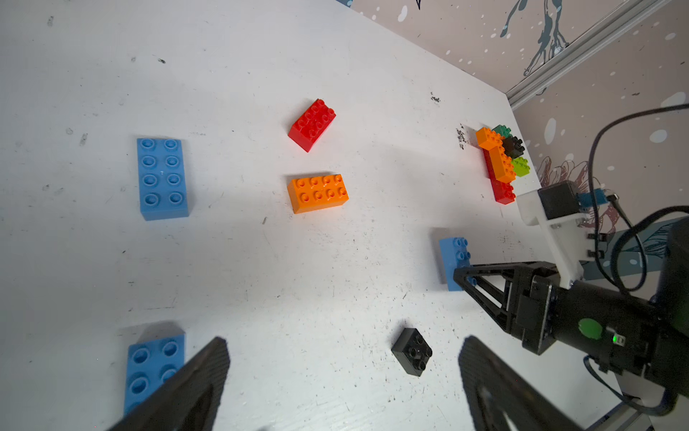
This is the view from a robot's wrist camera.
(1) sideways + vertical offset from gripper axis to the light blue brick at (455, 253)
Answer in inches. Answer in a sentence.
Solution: The alignment correction needed for the light blue brick at (455, 253) in gripper coordinates is 5.8 in to the right and 4.0 in down.
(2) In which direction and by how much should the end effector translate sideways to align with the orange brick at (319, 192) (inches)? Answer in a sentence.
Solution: Relative to the jaws, the side-to-side position of the orange brick at (319, 192) is 1.0 in to the left.
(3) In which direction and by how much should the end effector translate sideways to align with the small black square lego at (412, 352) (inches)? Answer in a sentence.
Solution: Relative to the jaws, the side-to-side position of the small black square lego at (412, 352) is 2.9 in to the right.
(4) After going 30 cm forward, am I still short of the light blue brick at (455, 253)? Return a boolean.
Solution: false
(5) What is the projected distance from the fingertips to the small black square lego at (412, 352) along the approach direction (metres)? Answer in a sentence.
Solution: The approach depth from the fingertips to the small black square lego at (412, 352) is about 0.102 m.
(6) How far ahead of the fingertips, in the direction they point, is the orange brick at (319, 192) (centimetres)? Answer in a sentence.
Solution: Projected onto the approach axis, the distance from the fingertips to the orange brick at (319, 192) comes to 18.3 cm.
